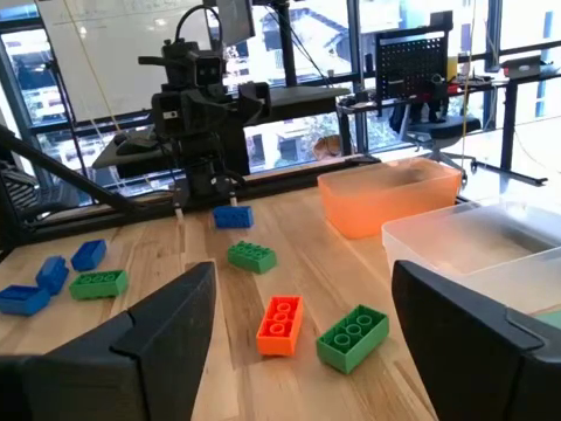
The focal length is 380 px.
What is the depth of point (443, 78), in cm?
247.6
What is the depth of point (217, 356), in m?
0.355
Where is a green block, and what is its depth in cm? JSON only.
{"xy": [357, 333], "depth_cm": 32.6}
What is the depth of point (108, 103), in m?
2.859
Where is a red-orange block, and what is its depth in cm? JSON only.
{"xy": [279, 325], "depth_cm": 35.2}
